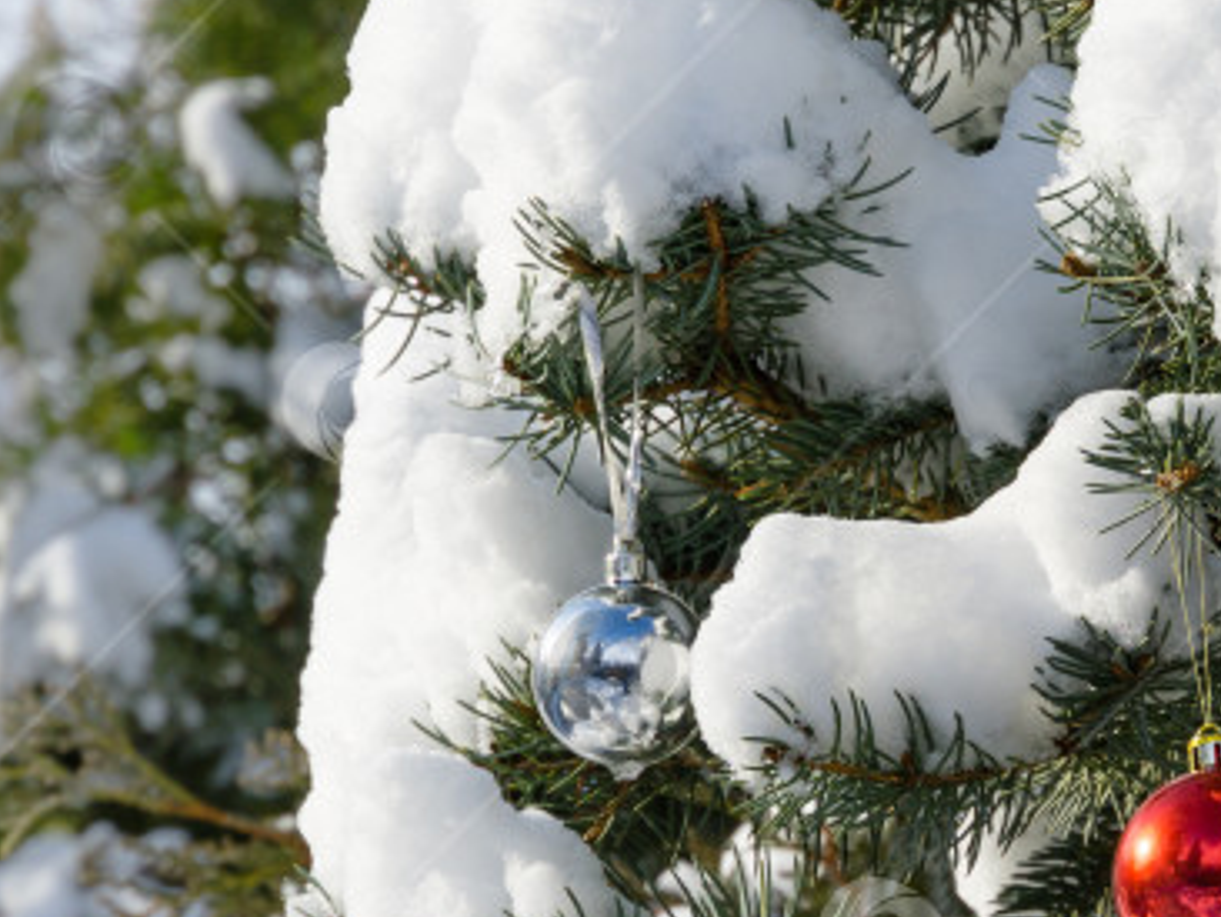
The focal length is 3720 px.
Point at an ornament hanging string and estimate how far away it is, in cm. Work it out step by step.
Position in the image: (602, 438)
Edge pixels: (628, 581), (632, 271)
Apparent size = √((632 − 628)² + (581 − 271)²) = 310 px
Real size ≈ 8.7 cm
Depth = focal length × real size ÷ apparent size = 3720 × 8.7 ÷ 310 = 104.4 cm
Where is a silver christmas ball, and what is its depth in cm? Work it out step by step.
Position in the image: (615, 675)
Edge pixels: (615, 771), (618, 585)
Apparent size = √((618 − 615)² + (771 − 585)²) = 186 px
Real size ≈ 5.1 cm
Depth = focal length × real size ÷ apparent size = 3720 × 5.1 ÷ 186 = 102.0 cm
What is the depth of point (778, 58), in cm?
102.2
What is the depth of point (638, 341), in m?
1.029
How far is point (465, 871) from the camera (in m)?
1.063
